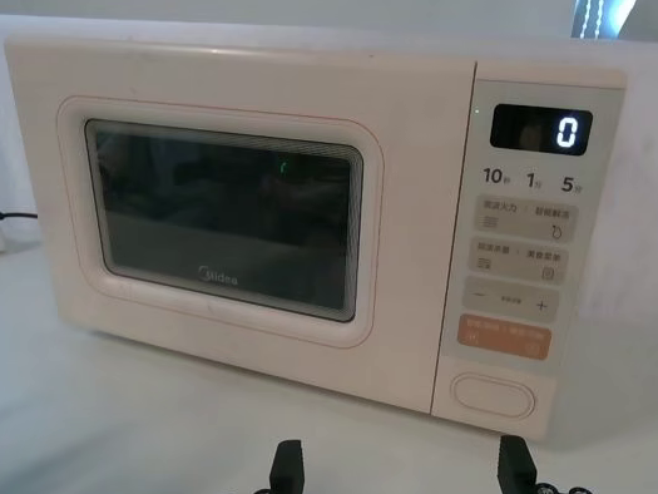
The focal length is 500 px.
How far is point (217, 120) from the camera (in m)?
0.329
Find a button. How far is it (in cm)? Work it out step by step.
Position in the image: (493, 393)
Endpoints: (451, 385), (534, 405)
Size in the image = √((534 - 451)² + (405 - 385)²) = 85 px
True size ≈ 5.7 cm
Distance from the camera = focal length · true size / size in the image = 500 · 5.7 / 85 = 33.5 cm
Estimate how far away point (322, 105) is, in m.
0.305
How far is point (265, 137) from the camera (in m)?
0.326
